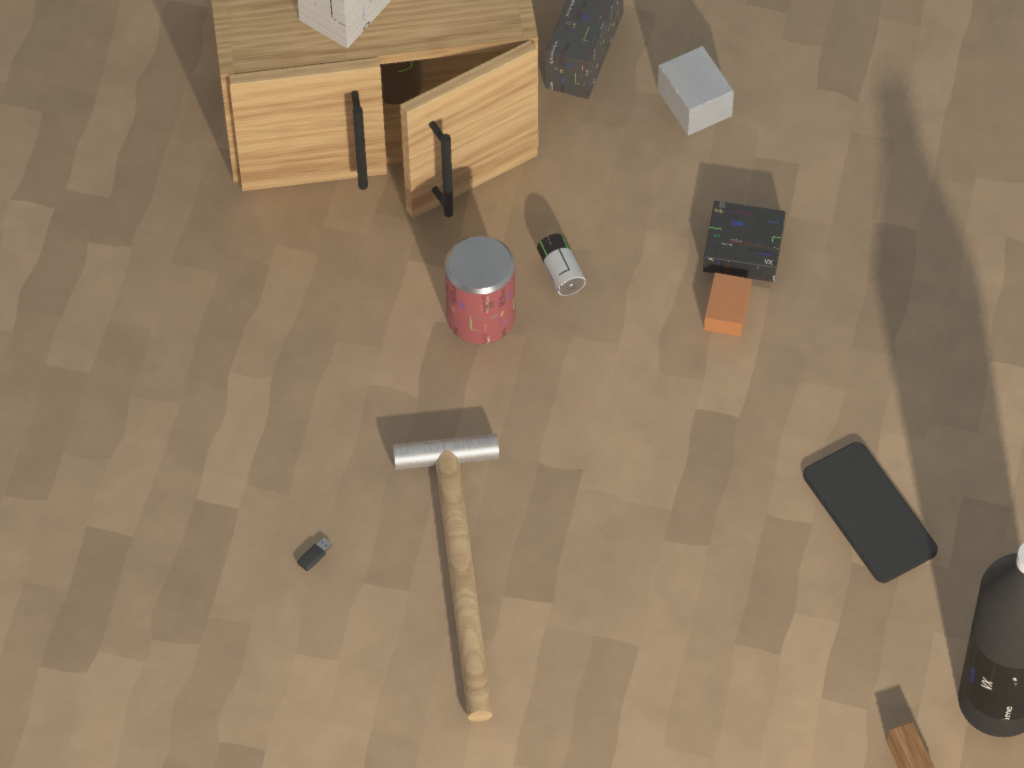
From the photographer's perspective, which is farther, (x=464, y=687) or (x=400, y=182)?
(x=400, y=182)

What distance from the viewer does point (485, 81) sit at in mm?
4129

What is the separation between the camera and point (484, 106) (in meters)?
4.17

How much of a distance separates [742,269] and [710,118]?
20.2 centimetres

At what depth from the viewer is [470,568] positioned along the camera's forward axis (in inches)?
158.42

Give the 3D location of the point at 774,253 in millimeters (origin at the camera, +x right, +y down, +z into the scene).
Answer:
(284, -141, 4208)

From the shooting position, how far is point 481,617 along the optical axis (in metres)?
4.02

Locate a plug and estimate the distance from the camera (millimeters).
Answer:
(314, 554), 4049 millimeters

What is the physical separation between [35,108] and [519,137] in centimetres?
55.1

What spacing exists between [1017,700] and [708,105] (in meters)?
0.81

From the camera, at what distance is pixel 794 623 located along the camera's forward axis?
4.01 metres

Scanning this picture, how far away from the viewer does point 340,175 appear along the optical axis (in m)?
4.29

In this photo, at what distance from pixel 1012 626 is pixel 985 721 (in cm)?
21.0

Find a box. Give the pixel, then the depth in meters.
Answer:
(581, 45), 4.302 meters

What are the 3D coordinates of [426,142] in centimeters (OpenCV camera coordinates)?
(-9.2, -25.9, 416.0)

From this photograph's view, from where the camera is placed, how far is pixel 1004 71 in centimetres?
436.6

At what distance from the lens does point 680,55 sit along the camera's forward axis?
438.0cm

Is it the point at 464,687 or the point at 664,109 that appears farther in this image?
the point at 664,109
